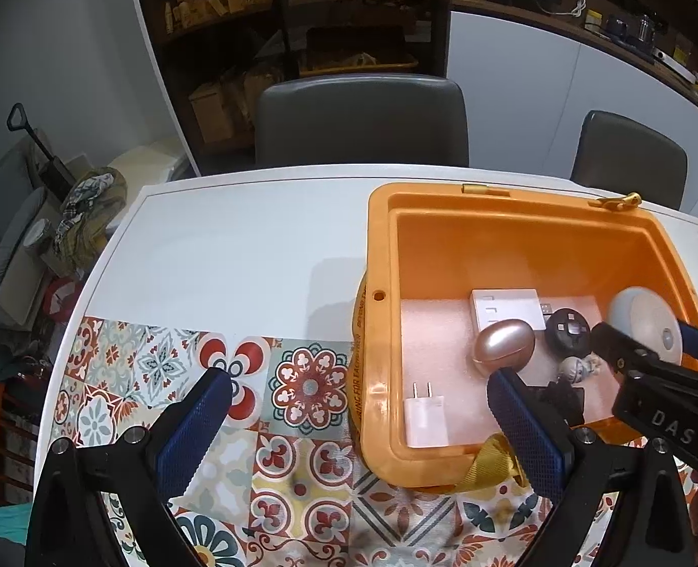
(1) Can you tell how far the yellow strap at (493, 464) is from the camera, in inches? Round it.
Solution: 4 inches.
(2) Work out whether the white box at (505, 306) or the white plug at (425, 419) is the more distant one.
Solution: The white box.
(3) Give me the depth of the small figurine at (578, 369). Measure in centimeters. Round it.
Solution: 22 centimeters.
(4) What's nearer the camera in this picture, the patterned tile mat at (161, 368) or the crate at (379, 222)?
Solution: The crate.
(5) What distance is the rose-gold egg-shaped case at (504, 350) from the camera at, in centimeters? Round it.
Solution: 24 centimeters.
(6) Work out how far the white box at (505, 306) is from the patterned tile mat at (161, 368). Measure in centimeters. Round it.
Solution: 38 centimeters.
